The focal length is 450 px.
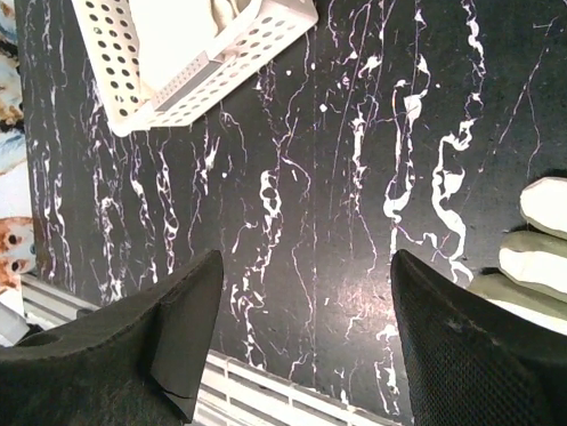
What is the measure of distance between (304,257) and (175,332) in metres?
0.307

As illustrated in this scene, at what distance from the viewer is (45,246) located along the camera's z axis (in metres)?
0.756

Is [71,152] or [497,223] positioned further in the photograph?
[71,152]

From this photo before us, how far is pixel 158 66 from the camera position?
0.438m

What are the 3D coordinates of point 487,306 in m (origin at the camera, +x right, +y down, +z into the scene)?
(0.044, 0.020, 0.093)

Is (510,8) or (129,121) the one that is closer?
(510,8)

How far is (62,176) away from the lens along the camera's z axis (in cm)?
68.7

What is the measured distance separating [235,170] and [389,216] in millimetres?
171

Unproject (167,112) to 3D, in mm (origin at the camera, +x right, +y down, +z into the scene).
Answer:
(-104, -90, 408)

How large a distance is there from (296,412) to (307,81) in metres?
0.310

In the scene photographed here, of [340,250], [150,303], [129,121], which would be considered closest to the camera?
[150,303]

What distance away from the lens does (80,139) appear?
638 millimetres

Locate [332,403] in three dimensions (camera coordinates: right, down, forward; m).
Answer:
(0.045, 0.172, 0.405)

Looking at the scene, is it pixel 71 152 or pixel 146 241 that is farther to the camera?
pixel 71 152

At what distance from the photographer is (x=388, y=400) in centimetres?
36.6

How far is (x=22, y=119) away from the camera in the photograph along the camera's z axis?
0.813 meters

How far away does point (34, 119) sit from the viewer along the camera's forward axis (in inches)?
28.46

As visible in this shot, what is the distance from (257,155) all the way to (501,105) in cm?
22.2

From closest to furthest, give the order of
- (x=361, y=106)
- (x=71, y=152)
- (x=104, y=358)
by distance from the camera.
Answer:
(x=104, y=358) < (x=361, y=106) < (x=71, y=152)

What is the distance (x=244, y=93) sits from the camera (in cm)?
42.4

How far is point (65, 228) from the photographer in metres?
0.700

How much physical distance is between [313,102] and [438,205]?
0.137 m

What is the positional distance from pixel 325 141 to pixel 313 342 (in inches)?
7.16
